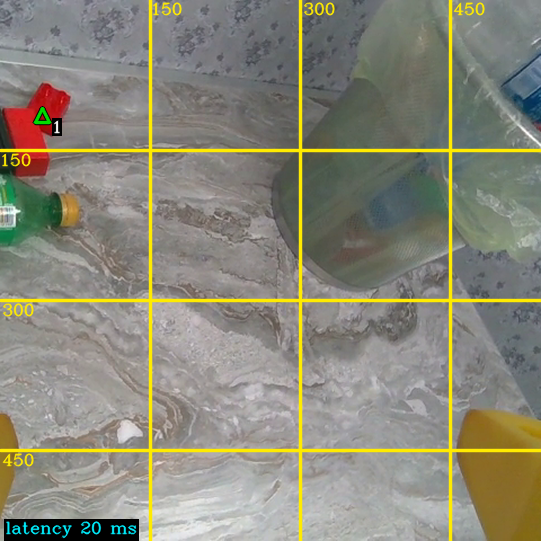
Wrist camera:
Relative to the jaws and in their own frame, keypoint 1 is 197 mm left, 22 mm up and 404 mm forward.
